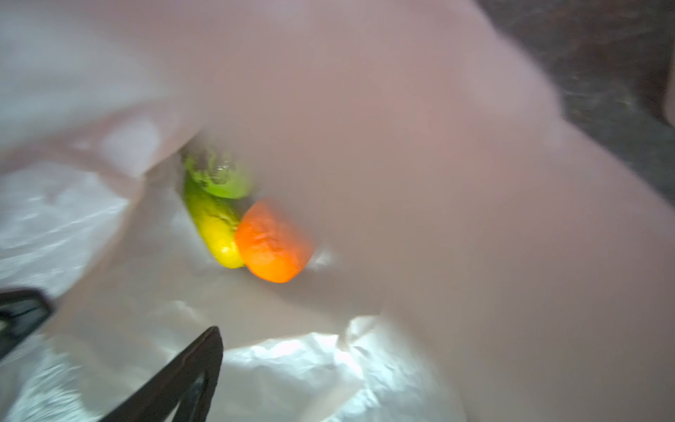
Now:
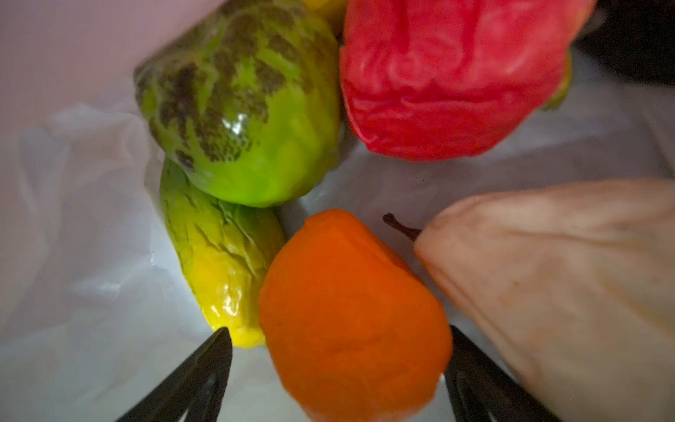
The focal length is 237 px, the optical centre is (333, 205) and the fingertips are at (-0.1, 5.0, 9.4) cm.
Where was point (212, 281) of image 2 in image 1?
[212, 231]
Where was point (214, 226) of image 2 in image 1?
[213, 206]
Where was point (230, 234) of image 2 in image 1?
[220, 209]
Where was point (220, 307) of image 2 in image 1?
[217, 243]
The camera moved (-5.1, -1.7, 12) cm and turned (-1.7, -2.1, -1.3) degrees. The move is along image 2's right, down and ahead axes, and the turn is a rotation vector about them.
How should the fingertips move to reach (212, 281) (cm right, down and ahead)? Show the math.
In image 1: (212, 231)
Lens distortion: small
Corrected for the turn = (212, 231) rotated by (1.7, 2.1, 1.3) degrees = (223, 221)
Disparity in y = 221 - 281 = -60 px
Pixels from centre = 221 - 205 = 16 px
Depth = (focal length * move down - pixels from centre * move ahead) / disparity = (237 * (-1.7) - 16 * 12) / (-60) = (-402.9 - 192) / (-60) = -594.9 / (-60) = 9.9 cm
Right of the camera ≈ -5.1 cm
Down from the camera ≈ 3.0 cm
Offset = (right, down, depth) - fingertips = (-5.1, 3.0, 9.9) - (-0.1, 5.0, 9.4) = (-5.0, -2.0, 0.5) cm
If I closed now, would that point be between the fingertips? maybe
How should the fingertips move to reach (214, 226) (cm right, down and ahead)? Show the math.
In image 1: (213, 206)
Lens distortion: small
Corrected for the turn = (213, 206) rotated by (1.7, 2.1, 1.3) degrees = (224, 196)
Disparity in y = 196 - 226 = -30 px
Pixels from centre = 196 - 205 = -9 px
Depth = (focal length * move down - pixels from centre * move ahead) / disparity = (237 * (-1.7) - (-9) * 12) / (-30) = (-402.9 - (-108)) / (-30) = -294.9 / (-30) = 9.8 cm
Right of the camera = (x - centre x) * depth / focal length = (214 - 333) * 9.8 / 237 = -4.9 cm
Down from the camera = (y - centre y) * depth / focal length = (226 - 205) * 9.8 / 237 = 0.9 cm
Offset = (right, down, depth) - fingertips = (-4.9, 0.9, 9.8) - (-0.1, 5.0, 9.4) = (-4.8, -4.1, 0.4) cm
If I closed now, would that point be between the fingertips? no
